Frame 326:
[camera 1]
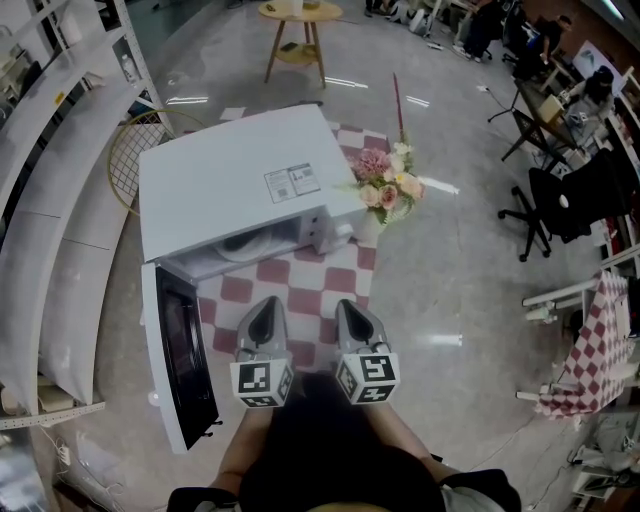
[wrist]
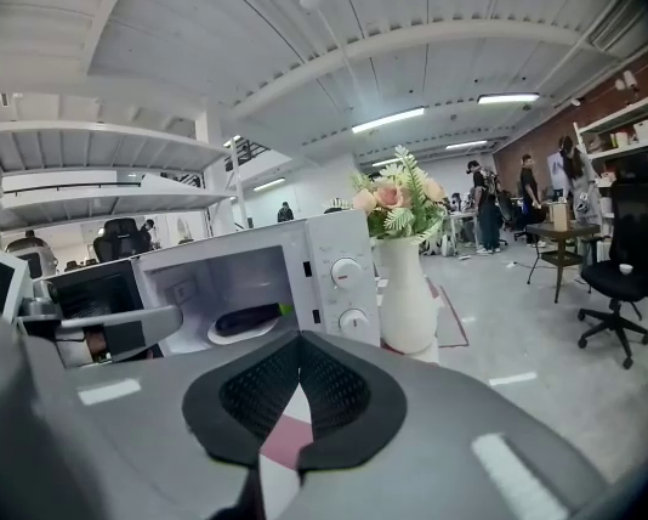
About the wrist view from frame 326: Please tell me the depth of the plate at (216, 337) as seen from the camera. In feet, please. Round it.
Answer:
1 foot
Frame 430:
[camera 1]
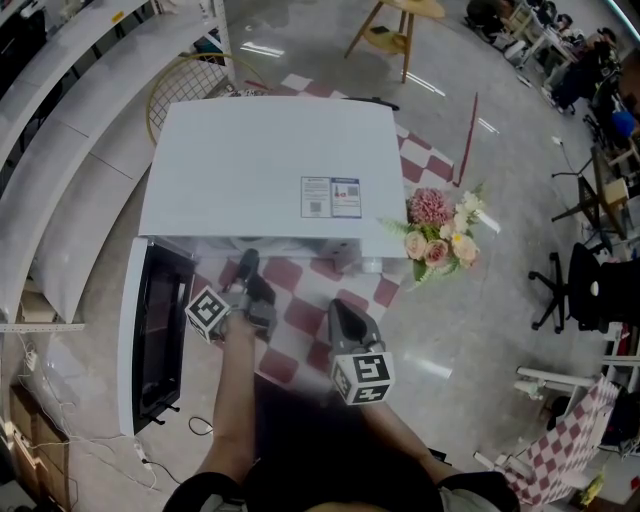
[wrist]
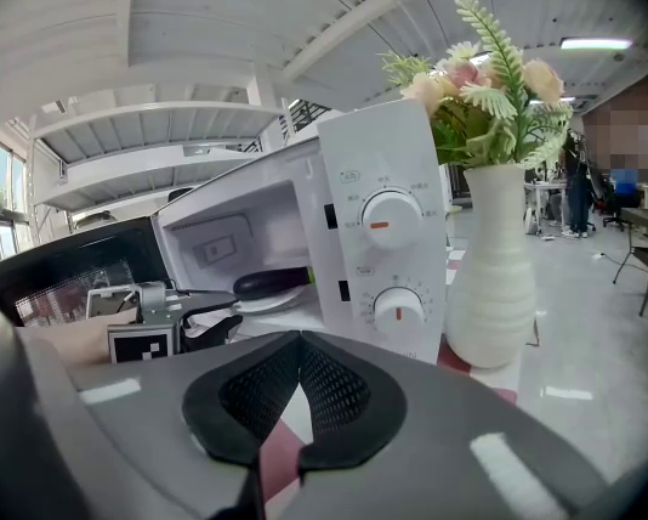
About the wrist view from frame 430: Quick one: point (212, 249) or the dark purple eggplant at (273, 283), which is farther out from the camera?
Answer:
point (212, 249)
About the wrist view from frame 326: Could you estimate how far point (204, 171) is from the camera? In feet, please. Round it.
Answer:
5 feet
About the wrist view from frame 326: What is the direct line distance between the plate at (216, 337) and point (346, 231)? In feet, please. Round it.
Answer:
1 foot
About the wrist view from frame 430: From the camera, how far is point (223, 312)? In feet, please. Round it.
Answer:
1 foot
